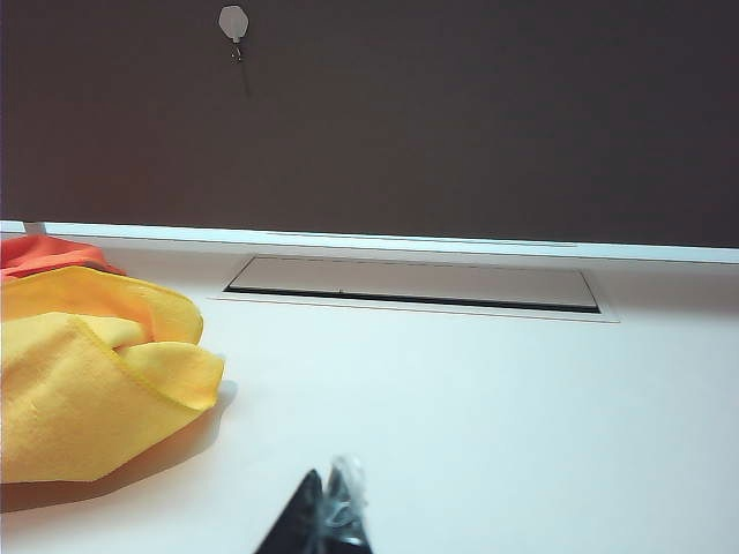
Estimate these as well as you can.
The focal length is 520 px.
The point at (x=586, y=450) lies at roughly 13.1 inches from the camera.
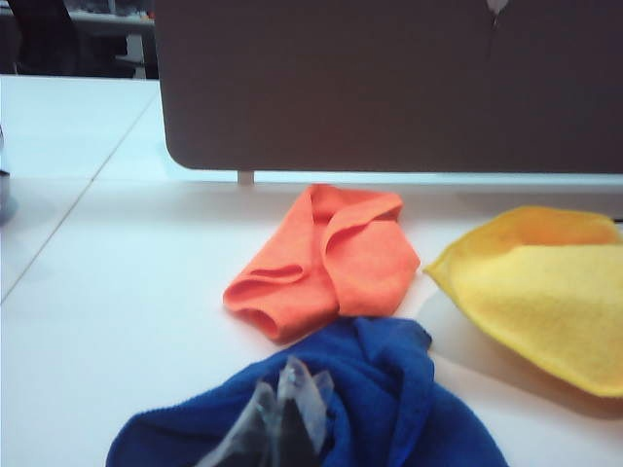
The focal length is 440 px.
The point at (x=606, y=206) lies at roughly 25.2 inches from the camera.
